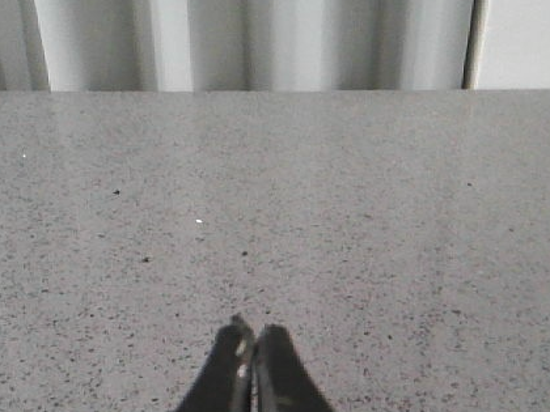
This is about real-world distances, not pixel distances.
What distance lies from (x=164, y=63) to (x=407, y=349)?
0.427 m

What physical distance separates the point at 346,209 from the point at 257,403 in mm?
345

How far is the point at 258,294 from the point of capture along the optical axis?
1.162 feet

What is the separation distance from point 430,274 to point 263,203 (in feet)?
0.414

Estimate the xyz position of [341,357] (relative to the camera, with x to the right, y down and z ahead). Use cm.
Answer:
(3.2, 7.3, 31.2)

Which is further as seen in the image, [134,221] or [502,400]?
[134,221]

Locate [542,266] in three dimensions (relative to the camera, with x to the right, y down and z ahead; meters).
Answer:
(0.154, 0.035, 0.379)

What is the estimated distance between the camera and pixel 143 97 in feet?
2.038

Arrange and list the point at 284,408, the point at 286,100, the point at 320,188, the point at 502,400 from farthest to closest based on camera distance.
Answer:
1. the point at 286,100
2. the point at 320,188
3. the point at 502,400
4. the point at 284,408

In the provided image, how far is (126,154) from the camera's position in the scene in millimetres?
511

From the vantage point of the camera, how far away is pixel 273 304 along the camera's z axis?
348 mm

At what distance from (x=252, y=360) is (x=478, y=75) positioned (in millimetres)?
583

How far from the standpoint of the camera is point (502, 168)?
1.602 ft

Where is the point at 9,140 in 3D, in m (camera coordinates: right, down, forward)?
(-0.223, -0.055, 0.534)

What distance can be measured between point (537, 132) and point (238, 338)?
1.630 ft

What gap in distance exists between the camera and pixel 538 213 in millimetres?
429

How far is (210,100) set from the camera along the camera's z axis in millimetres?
614

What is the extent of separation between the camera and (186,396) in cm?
8.8

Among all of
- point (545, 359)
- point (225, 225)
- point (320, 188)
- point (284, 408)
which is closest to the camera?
point (284, 408)

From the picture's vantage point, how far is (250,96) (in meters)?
0.624

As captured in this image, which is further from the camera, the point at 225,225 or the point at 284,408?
the point at 225,225

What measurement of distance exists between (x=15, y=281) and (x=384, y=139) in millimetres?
310

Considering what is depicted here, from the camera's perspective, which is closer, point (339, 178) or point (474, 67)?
point (339, 178)
